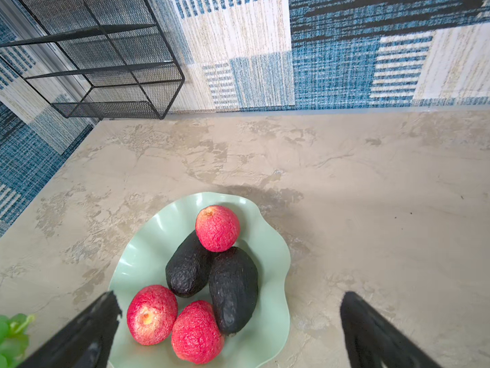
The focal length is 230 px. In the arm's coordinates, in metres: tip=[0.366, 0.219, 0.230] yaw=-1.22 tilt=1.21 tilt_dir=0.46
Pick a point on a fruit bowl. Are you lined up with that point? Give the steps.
Fruit bowl: pixel (139, 363)
Going straight down, the gripper lands at: (276, 355)
Error right in the picture ≈ -0.146 m
Error up in the picture ≈ 0.000 m
Picture right, in the arm's axes = (cos(yaw), sin(yaw)) = (cos(-1.22), sin(-1.22)) = (0.344, -0.939)
Picture up, in the arm's axes = (-sin(yaw), cos(yaw)) = (0.939, 0.344)
Move = error right × picture right + error up × picture up = -0.146 × (0.344, -0.939) + 0.000 × (0.939, 0.344) = (-0.050, 0.137) m
Goal = tip + move = (0.366, 0.219) + (-0.050, 0.137) = (0.316, 0.356) m
Distance to move = √((-0.050)² + 0.137²) = 0.146 m
Lined up (within 0.02 m)? 0.146 ≥ 0.02, so no
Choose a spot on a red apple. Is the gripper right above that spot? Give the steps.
Red apple: pixel (153, 306)
Going straight down, the gripper lands at: (276, 355)
Error right in the picture ≈ -0.130 m
Error up in the picture ≈ 0.046 m
Picture right, in the arm's axes = (cos(yaw), sin(yaw)) = (cos(-1.22), sin(-1.22)) = (0.344, -0.939)
Picture up, in the arm's axes = (-sin(yaw), cos(yaw)) = (0.939, 0.344)
Move = error right × picture right + error up × picture up = -0.130 × (0.344, -0.939) + 0.046 × (0.939, 0.344) = (-0.002, 0.138) m
Goal = tip + move = (0.366, 0.219) + (-0.002, 0.138) = (0.364, 0.357) m
Distance to move = √((-0.002)² + 0.138²) = 0.138 m
Lined up (within 0.02 m)? 0.138 ≥ 0.02, so no
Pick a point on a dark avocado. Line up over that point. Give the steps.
Dark avocado: pixel (234, 271)
Going straight down, the gripper lands at: (276, 355)
Error right in the picture ≈ -0.039 m
Error up in the picture ≈ 0.077 m
Picture right, in the arm's axes = (cos(yaw), sin(yaw)) = (cos(-1.22), sin(-1.22)) = (0.344, -0.939)
Picture up, in the arm's axes = (-sin(yaw), cos(yaw)) = (0.939, 0.344)
Move = error right × picture right + error up × picture up = -0.039 × (0.344, -0.939) + 0.077 × (0.939, 0.344) = (0.059, 0.063) m
Goal = tip + move = (0.366, 0.219) + (0.059, 0.063) = (0.425, 0.282) m
Distance to move = √(0.059² + 0.063²) = 0.086 m
Already lined up (within 0.02 m)? 0.086 ≥ 0.02, so no
